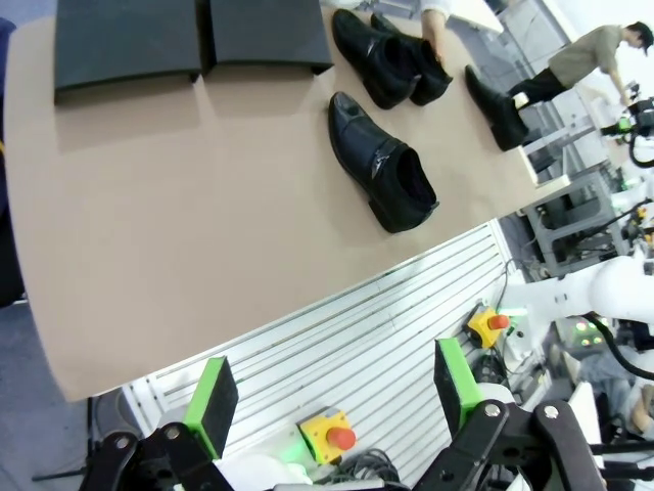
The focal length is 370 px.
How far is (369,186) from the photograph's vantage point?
595 mm

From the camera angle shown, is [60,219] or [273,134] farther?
[273,134]

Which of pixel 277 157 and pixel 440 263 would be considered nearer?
pixel 277 157

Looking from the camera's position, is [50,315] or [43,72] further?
[43,72]

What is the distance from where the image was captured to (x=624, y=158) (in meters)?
2.044

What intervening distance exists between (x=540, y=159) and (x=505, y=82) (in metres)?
1.203

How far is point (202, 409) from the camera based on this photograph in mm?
106

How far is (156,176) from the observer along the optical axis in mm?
460

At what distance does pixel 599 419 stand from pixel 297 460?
2.565 metres

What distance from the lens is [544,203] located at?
2.533 meters

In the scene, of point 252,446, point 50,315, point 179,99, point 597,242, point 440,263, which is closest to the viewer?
point 50,315

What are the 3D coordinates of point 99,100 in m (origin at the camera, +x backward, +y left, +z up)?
(-0.433, 0.329, 0.217)

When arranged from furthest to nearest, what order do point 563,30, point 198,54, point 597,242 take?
1. point 563,30
2. point 597,242
3. point 198,54

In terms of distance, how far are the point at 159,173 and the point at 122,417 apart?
959mm

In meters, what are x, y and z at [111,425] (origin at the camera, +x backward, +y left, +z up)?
(-0.979, 0.709, -0.568)

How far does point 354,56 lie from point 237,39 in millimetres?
290

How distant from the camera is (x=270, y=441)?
0.578m

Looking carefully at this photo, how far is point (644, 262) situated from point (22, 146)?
9.707 feet

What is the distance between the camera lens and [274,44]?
523mm

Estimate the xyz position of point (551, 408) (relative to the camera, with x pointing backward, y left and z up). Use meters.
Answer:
(-0.088, -0.065, -0.046)

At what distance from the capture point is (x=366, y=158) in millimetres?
585

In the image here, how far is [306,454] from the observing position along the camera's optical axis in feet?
1.930

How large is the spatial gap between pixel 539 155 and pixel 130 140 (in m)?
2.879
